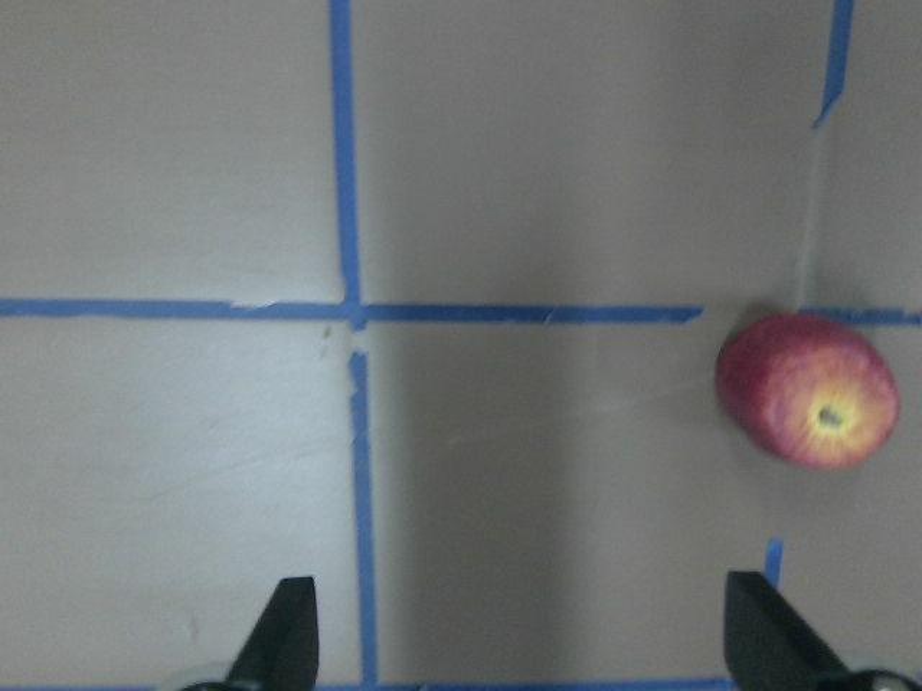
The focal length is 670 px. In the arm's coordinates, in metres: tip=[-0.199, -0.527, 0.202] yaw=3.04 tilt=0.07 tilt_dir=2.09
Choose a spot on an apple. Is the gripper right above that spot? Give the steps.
Apple: pixel (811, 392)
Going straight down, the gripper lands at: (474, 389)
Offset right in the image ~ 0.151 m
Offset up in the image ~ 0.009 m
Image right, in the arm's axes = (cos(yaw), sin(yaw)) = (cos(3.04), sin(3.04)) = (-0.995, 0.101)
Image up, in the arm's axes = (-sin(yaw), cos(yaw)) = (-0.101, -0.995)
Move = offset right * image right + offset up * image up = 0.151 * (-0.995, 0.101) + 0.009 * (-0.101, -0.995) = (-0.151, 0.006) m
New position = tip + move = (-0.199, -0.527) + (-0.151, 0.006) = (-0.350, -0.521) m
Distance to move = sqrt((-0.151)**2 + 0.006**2) = 0.151 m
Lined up (within 0.02 m)? 0.151 >= 0.02, so no
